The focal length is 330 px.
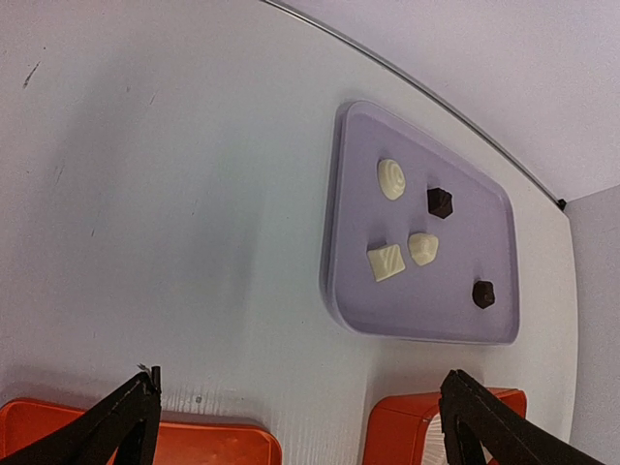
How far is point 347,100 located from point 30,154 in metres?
0.282

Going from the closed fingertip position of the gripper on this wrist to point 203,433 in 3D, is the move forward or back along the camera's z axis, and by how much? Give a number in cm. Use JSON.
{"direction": "forward", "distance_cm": 8.2}

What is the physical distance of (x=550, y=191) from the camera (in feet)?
2.059

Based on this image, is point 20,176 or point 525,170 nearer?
point 20,176

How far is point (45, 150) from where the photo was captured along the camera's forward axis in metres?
0.169

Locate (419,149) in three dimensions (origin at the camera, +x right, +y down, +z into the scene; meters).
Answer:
(0.133, -0.086, 0.347)

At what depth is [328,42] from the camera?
329mm

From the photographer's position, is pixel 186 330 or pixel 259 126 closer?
pixel 186 330

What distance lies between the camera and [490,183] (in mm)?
406

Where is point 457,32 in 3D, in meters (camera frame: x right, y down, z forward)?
(0.197, -0.244, 0.333)

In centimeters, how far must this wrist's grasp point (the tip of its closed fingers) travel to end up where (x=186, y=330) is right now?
12.2

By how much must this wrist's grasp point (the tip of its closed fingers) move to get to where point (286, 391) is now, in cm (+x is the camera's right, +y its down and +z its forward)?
(-1.0, 6.2, 11.7)

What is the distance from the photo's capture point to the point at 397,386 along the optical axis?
0.845 ft

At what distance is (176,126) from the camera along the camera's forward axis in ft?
0.725

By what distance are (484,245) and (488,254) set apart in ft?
0.043

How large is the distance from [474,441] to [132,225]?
0.677 ft

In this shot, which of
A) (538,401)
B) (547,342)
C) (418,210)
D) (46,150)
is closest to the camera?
(46,150)

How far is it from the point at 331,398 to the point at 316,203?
6.01 inches

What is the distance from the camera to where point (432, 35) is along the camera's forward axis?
34.8cm

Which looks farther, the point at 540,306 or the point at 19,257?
the point at 540,306

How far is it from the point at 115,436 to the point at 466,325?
1.133ft

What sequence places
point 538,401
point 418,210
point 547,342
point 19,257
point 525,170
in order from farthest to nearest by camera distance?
1. point 525,170
2. point 547,342
3. point 538,401
4. point 418,210
5. point 19,257

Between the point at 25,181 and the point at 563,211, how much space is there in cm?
98.7

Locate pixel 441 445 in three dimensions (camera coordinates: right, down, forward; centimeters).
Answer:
(13.6, 21.1, 25.1)

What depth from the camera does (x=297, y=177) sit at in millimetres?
260

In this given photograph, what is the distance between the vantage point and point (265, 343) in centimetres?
21.4

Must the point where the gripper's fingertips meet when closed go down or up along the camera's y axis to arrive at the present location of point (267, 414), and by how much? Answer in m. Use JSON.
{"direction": "down", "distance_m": 0.075}
